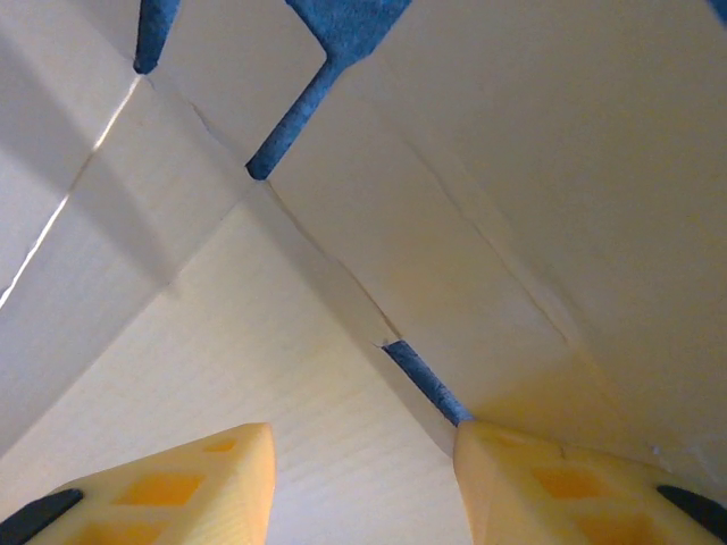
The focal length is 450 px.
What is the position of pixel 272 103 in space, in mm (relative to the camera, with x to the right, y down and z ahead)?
(-16, -29, 76)

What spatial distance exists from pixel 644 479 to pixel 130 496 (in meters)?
0.076

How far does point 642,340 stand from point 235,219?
0.081 m

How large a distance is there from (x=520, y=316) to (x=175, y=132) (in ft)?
0.260

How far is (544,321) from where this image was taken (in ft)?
0.224

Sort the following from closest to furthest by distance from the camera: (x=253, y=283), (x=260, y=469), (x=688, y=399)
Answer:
(x=688, y=399)
(x=260, y=469)
(x=253, y=283)

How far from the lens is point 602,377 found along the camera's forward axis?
0.067m

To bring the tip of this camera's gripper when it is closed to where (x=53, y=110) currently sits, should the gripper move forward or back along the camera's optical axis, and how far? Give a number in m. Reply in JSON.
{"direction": "forward", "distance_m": 0.027}

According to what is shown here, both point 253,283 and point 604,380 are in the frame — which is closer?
point 604,380

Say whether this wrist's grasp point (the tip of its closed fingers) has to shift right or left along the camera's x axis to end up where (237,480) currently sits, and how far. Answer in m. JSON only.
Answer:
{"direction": "left", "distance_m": 0.021}

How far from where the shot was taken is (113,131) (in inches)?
4.31

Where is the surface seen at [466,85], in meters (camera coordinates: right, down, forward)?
(0.013, -0.024, 0.056)

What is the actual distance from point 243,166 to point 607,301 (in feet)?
0.226

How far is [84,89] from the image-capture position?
0.106 meters

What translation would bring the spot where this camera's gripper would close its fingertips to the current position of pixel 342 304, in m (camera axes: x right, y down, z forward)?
(-0.006, -0.029, 0.001)

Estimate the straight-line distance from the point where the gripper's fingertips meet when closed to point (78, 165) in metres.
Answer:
0.114

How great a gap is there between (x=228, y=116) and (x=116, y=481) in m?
0.065

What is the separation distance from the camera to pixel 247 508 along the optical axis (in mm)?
74

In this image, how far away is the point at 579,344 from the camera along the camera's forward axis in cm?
6.7

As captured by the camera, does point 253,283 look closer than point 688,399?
No

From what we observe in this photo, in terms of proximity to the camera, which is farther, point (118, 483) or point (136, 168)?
point (136, 168)

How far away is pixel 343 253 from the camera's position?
8.6 centimetres

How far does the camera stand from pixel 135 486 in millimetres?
68

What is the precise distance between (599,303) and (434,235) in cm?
2.6

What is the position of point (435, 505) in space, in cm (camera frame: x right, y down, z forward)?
(1.9, 6.1, 11.6)

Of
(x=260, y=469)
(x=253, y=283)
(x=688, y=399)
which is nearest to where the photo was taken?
(x=688, y=399)

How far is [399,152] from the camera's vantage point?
0.067 meters
